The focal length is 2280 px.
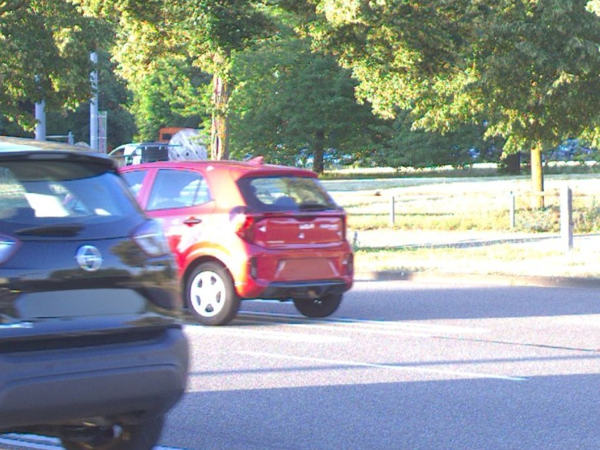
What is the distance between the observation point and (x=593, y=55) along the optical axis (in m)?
37.9

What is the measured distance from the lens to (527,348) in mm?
18165

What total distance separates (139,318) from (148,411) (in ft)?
1.25

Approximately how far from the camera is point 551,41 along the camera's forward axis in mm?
37532

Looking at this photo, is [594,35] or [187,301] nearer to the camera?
[187,301]

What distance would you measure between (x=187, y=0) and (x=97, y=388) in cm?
2626

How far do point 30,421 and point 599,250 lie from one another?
2330cm

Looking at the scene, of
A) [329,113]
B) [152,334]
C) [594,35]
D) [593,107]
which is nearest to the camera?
[152,334]

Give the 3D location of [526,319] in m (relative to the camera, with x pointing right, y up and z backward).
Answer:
(2.13, -0.88, -21.47)

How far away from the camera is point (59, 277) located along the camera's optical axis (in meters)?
9.22

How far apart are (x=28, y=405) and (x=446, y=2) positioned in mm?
25446

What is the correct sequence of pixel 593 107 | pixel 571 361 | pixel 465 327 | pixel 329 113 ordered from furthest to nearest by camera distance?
pixel 329 113 → pixel 593 107 → pixel 465 327 → pixel 571 361

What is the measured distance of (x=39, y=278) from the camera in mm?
9278

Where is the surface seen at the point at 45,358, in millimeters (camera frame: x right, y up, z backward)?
(-1020, -532, -9235)

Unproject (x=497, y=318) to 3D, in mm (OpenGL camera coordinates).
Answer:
(1853, -874, -21492)

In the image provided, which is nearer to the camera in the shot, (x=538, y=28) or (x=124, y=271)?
(x=124, y=271)

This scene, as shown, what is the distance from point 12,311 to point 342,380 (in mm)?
6411

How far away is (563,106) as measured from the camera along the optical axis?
38943 mm

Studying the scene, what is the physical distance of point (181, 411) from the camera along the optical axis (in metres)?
9.53

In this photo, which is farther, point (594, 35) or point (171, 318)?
point (594, 35)

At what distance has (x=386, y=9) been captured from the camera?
31969mm

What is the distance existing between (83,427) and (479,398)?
540 centimetres

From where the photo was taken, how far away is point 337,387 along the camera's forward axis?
1487cm
